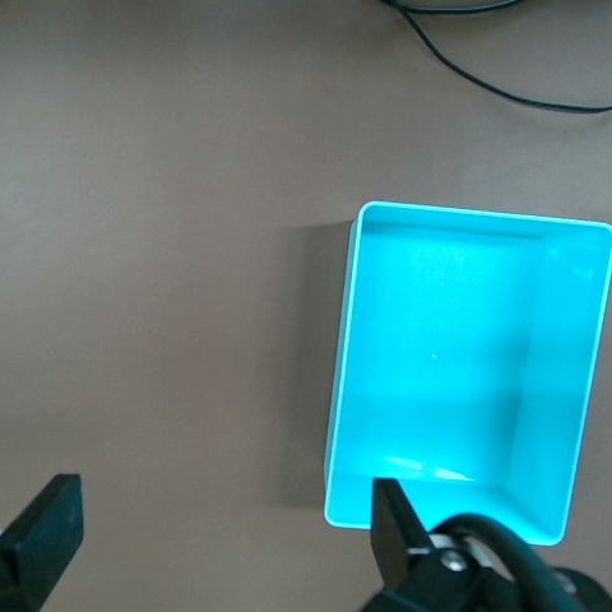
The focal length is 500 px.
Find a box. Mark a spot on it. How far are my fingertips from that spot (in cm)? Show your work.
Where the fingertips would meet: at (230, 487), depth ~ 16.4 cm
Box: at (463, 370), depth ~ 56.7 cm
Forward = object depth - fingertip depth = 56.7 - 16.4 = 40.3 cm
Right of the fingertips ~ 24.2 cm
Down from the fingertips ~ 1.2 cm
Distance = sqrt(forward**2 + right**2 + down**2) = sqrt(40.3**2 + 24.2**2 + 1.2**2) = 47.0 cm
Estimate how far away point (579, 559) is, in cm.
59.4
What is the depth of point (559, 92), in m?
0.528
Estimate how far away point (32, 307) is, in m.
0.564
